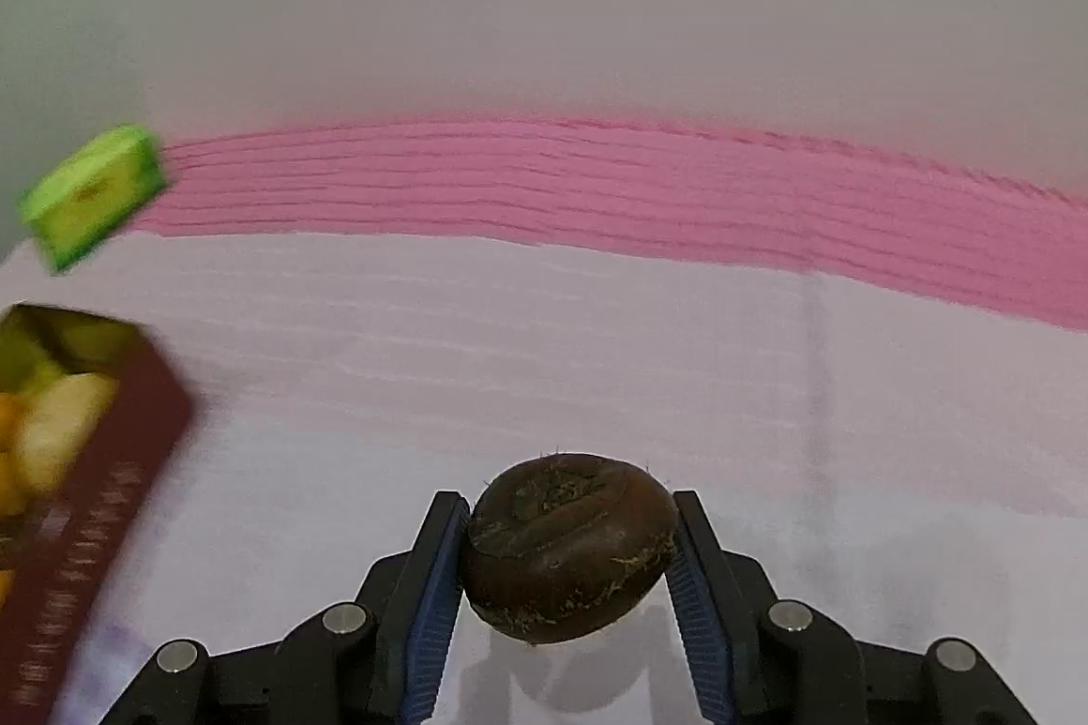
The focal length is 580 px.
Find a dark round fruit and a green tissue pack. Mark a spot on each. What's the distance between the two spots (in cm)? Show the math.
Dark round fruit: at (569, 535), depth ≈ 9.7 cm
Green tissue pack: at (106, 179), depth ≈ 34.9 cm
Gap across the image ≈ 41.5 cm
Depth gap = 34.9 - 9.7 = 25.2 cm
Total distance = √(gap across the image² + depth gap²) = √(41.5² + 25.2²) = 48.6 cm
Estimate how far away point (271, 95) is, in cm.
41.7
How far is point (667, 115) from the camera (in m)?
0.39
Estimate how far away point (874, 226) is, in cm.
30.7
